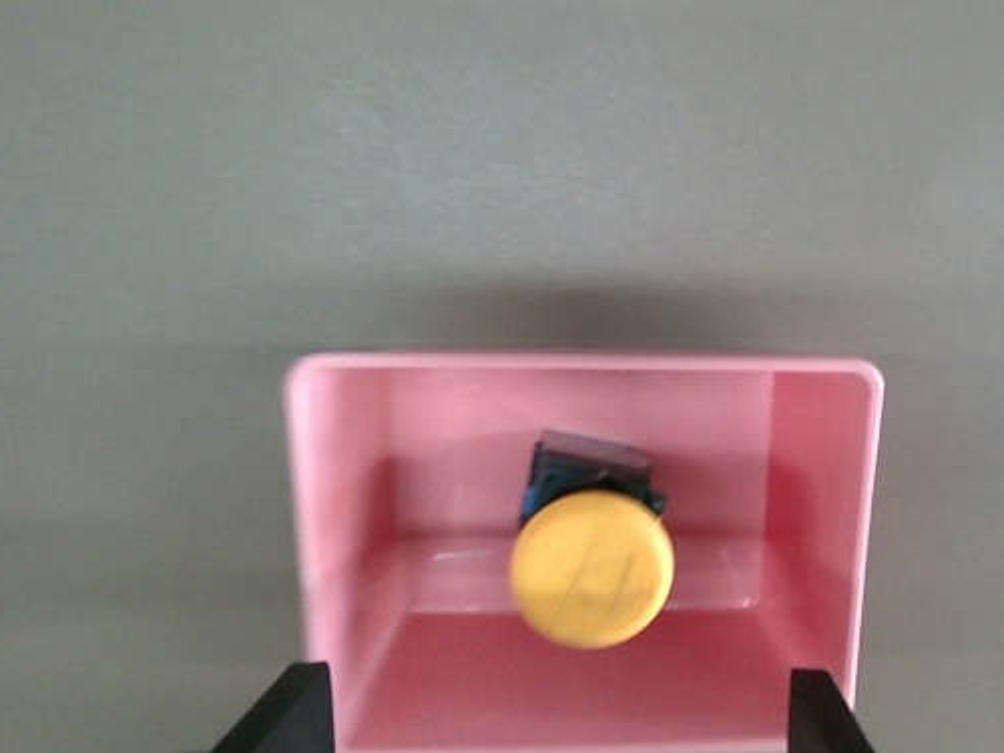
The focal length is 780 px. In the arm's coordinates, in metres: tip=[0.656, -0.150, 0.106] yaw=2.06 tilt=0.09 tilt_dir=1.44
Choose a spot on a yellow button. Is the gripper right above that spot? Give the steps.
Yellow button: at (595, 569)
Spot straight below the gripper: (566, 639)
Gap right in the picture ≈ 0.008 m
Gap up in the picture ≈ 0.017 m
Picture right, in the arm's axes = (cos(yaw), sin(yaw)) = (cos(2.06), sin(2.06)) = (-0.470, 0.883)
Picture up, in the arm's axes = (-sin(yaw), cos(yaw)) = (-0.883, -0.470)
Move = gap right × picture right + gap up × picture up = 0.008 × (-0.470, 0.883) + 0.017 × (-0.883, -0.470) = (-0.019, -0.001) m
Goal = tip + move = (0.656, -0.150) + (-0.019, -0.001) = (0.637, -0.151) m
Distance to move = √((-0.019)² + (-0.001)²) = 0.019 m
Lined up (within 0.02 m)? 0.019 < 0.02, so yes
